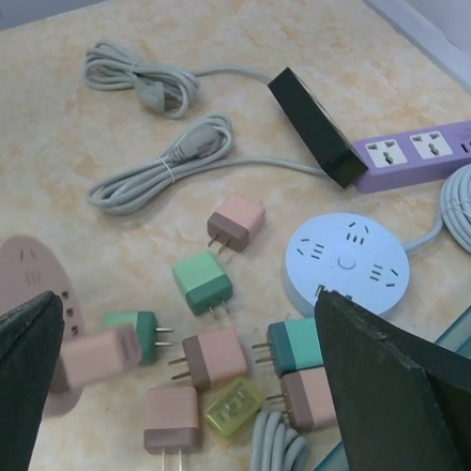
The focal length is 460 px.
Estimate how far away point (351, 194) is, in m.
0.485
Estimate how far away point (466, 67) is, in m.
0.582
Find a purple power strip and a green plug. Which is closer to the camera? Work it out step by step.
Purple power strip: at (416, 156), depth ≈ 46.9 cm
Green plug: at (202, 282), depth ≈ 40.9 cm
Comparison: 40.9 < 46.9
Answer: green plug
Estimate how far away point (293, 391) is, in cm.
35.5
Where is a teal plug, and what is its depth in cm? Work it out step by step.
Position in the image: (293, 344)
Endpoints: (281, 322), (292, 371)
Apparent span = √((292 − 281)² + (371 − 322)²) = 50 px
True span ≈ 4.0 cm
Depth = focal length × true span ÷ apparent span = 460 × 4.0 ÷ 50 = 36.8 cm
